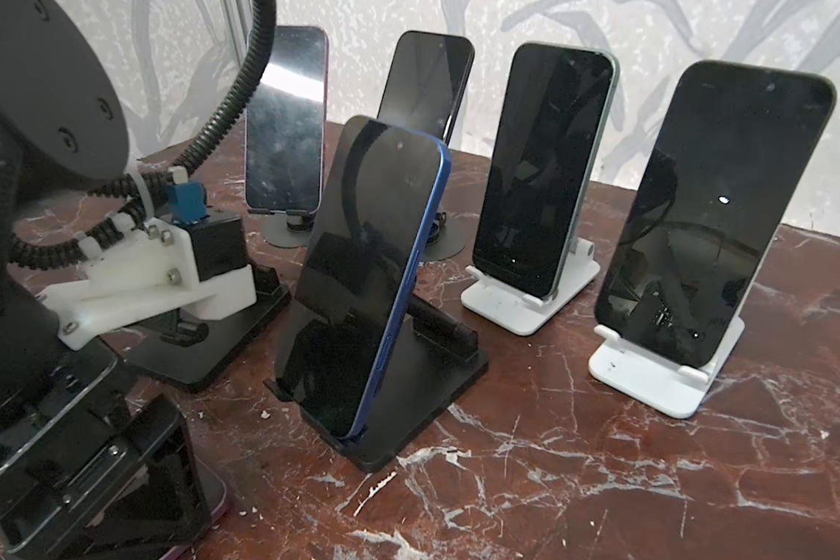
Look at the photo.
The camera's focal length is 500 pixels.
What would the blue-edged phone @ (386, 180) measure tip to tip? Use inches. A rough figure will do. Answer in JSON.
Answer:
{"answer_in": 6}
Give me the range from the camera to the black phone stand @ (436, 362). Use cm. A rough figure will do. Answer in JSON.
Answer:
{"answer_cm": 34}
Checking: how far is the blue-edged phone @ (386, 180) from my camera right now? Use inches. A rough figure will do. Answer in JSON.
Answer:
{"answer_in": 10}
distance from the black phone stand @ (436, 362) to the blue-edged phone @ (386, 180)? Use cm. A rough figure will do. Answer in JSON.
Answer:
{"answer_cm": 13}
